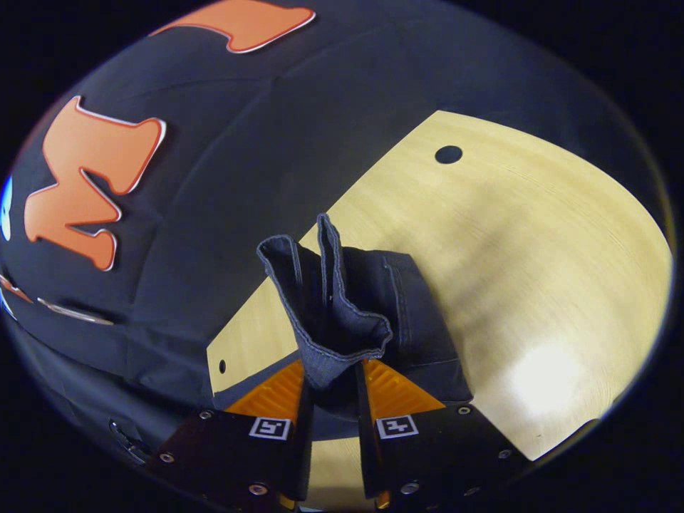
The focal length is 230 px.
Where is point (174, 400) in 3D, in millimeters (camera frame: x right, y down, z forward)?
(-772, 764, 630)

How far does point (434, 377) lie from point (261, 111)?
43.9cm

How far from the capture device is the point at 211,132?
242 mm

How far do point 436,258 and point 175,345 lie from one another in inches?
35.68

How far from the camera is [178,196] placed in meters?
0.28

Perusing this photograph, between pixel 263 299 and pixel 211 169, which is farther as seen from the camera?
pixel 263 299

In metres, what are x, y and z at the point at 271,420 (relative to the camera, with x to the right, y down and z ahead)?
(-0.026, 0.071, 0.063)

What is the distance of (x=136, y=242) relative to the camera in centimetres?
28.9

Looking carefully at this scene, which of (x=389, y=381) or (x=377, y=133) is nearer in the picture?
(x=389, y=381)

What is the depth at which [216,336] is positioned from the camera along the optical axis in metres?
0.68

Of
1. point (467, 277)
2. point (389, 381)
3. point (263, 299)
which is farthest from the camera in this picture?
point (263, 299)

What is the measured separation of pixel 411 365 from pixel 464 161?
361 millimetres

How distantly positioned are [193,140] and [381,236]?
1.129 feet

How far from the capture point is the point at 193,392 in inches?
27.24

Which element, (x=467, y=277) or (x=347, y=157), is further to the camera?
(x=347, y=157)

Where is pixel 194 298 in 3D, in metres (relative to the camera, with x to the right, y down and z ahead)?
(-0.375, 0.122, 0.488)

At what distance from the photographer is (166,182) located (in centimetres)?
25.4

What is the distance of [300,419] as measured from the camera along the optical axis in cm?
7.1

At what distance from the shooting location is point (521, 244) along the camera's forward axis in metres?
0.22

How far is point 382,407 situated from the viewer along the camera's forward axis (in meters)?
0.08

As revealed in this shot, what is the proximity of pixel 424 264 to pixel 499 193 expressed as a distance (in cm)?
16.8

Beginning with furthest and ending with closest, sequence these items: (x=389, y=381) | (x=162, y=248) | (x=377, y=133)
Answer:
(x=377, y=133), (x=162, y=248), (x=389, y=381)

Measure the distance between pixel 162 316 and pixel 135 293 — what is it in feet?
0.51
